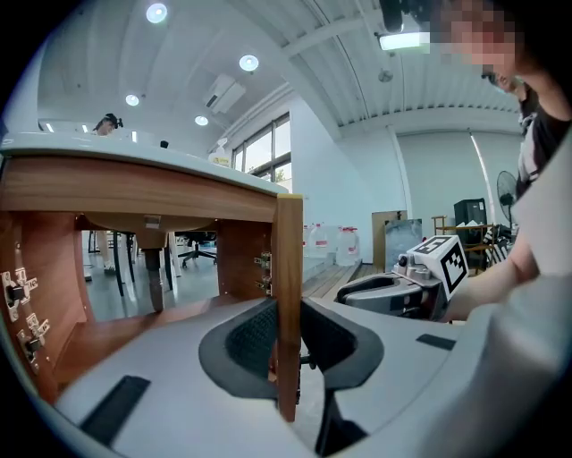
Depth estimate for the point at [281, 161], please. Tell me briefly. Seen from the camera, the point at [281, 161] lies at a depth of 384.2 cm.
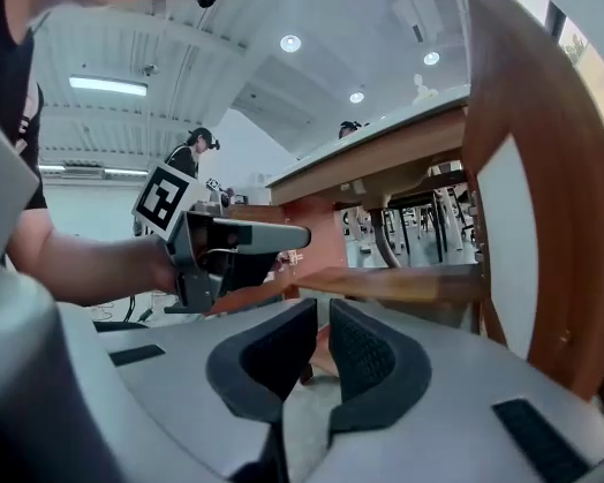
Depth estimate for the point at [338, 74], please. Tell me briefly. Seen from the camera, the point at [338, 74] lies at a depth of 435.6 cm.
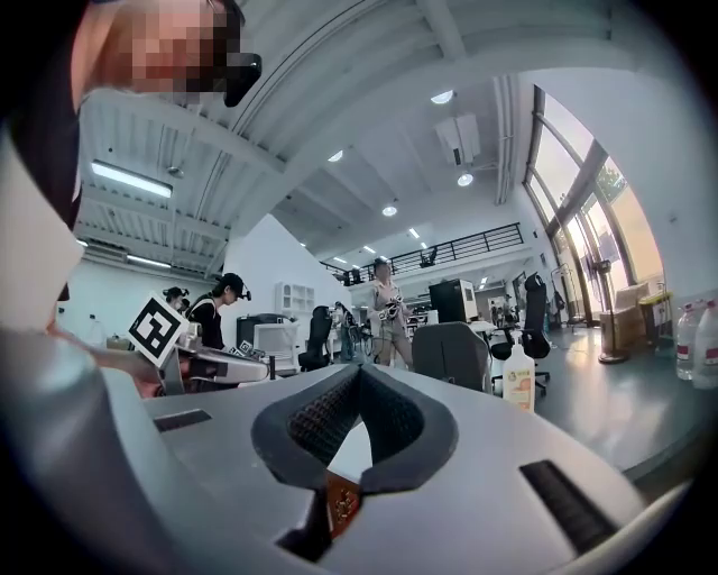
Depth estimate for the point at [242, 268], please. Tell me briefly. Seen from the camera, the point at [242, 268] lies at a depth of 276.4 cm.
